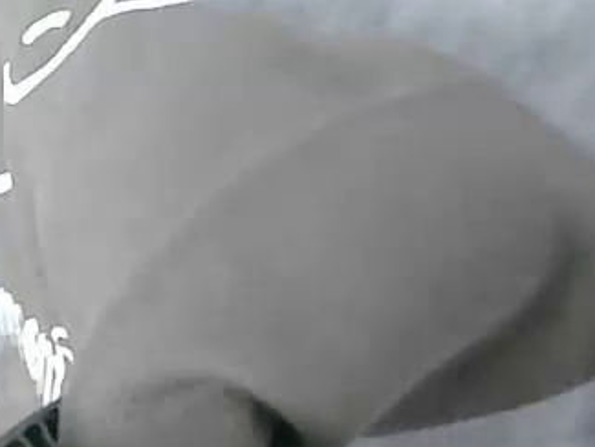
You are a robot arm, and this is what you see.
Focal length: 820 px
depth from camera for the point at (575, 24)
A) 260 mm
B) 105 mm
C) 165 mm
A
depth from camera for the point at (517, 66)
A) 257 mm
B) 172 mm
A
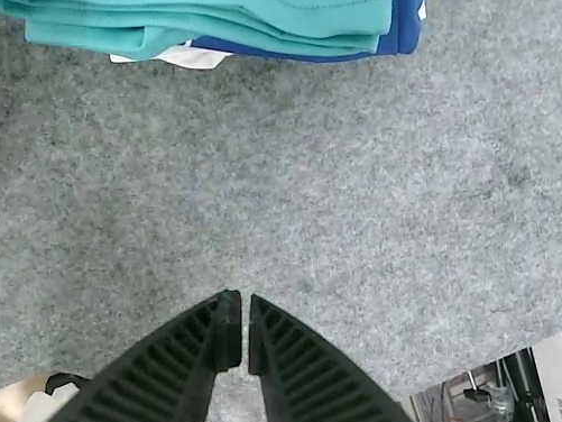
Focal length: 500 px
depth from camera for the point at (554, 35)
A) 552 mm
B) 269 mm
B
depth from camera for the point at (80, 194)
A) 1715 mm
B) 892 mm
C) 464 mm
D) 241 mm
D
